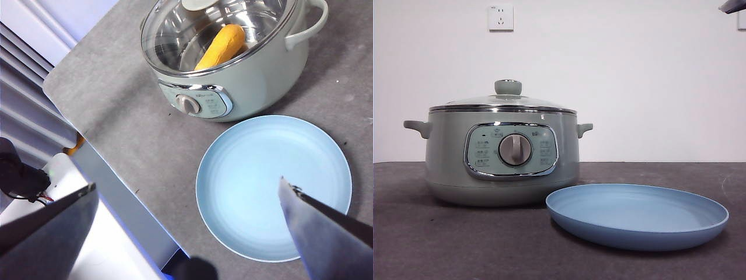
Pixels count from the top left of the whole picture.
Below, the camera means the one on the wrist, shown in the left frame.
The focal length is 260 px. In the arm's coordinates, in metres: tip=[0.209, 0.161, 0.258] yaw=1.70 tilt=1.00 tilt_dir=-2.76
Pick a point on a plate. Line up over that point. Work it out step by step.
Plate: at (274, 187)
Going straight down, the gripper lands at: (258, 261)
Gap right in the picture: about 0.031 m
Gap up in the picture: about 0.093 m
Picture right, in the arm's axes = (cos(yaw), sin(yaw)) = (cos(1.70), sin(1.70)) = (-0.129, 0.992)
Picture up, in the arm's axes = (-sin(yaw), cos(yaw)) = (-0.992, -0.129)
Move = gap right * picture right + gap up * picture up = 0.031 * (-0.129, 0.992) + 0.093 * (-0.992, -0.129) = (-0.096, 0.019) m
New position = tip + move = (0.209, 0.161) + (-0.096, 0.019) = (0.113, 0.180) m
Distance to move = sqrt((-0.096)^2 + 0.019^2) = 0.098 m
Lined up to begin with (within 0.02 m)? 0.098 >= 0.02, so no
